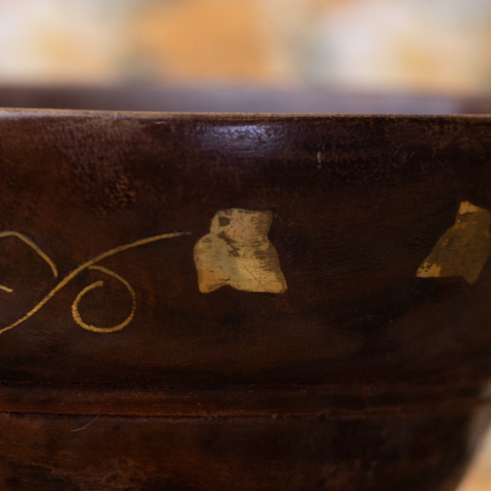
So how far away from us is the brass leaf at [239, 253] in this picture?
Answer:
approx. 14.5 inches
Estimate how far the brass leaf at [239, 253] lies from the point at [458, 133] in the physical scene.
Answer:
approx. 1.6 inches
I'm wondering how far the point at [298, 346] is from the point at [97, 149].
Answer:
approx. 1.9 inches
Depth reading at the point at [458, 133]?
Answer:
approx. 14.7 inches
